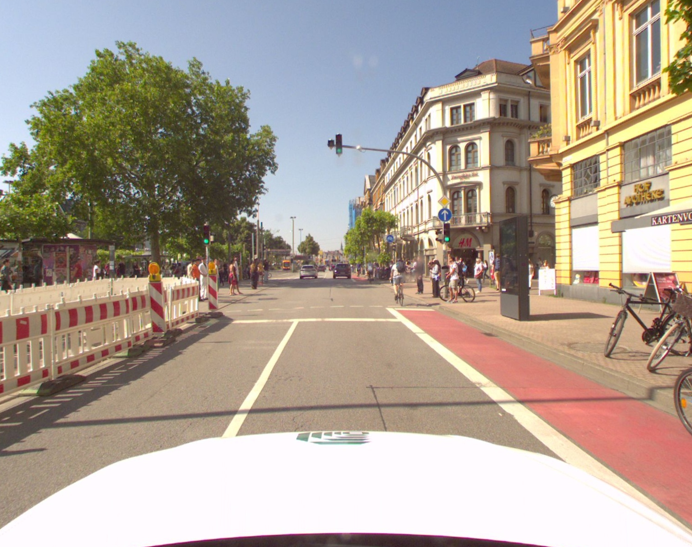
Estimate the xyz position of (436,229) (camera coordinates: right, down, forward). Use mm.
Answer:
(7643, -3774, 38642)

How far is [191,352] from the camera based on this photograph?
7880mm

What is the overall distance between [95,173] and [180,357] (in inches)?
955

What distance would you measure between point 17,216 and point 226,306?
11.4 meters

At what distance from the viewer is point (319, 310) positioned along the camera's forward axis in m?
13.8

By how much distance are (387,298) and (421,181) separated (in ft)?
92.3

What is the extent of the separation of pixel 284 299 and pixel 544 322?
1066 centimetres

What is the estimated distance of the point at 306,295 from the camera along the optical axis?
2032 cm

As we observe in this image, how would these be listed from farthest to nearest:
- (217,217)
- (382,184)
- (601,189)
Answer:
(382,184)
(217,217)
(601,189)

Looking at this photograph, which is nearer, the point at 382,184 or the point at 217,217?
the point at 217,217

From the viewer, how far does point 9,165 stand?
2972 cm

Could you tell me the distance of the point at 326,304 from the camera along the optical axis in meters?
15.6

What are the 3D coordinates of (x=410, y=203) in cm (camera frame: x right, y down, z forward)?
(707, -768, 4971)

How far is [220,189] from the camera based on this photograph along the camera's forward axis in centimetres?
3542

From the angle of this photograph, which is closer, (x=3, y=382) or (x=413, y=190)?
(x=3, y=382)

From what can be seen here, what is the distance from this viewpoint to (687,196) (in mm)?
11774

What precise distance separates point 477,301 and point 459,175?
24482mm

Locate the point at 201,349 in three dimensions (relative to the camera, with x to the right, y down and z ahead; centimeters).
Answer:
(-262, 135, 795)

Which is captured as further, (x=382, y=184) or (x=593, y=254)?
(x=382, y=184)

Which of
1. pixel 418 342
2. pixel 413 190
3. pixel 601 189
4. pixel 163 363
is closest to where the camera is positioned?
pixel 163 363

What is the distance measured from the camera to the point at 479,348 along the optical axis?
7.95 meters

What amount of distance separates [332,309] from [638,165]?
10.7m

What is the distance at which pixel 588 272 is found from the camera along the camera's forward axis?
55.9 ft
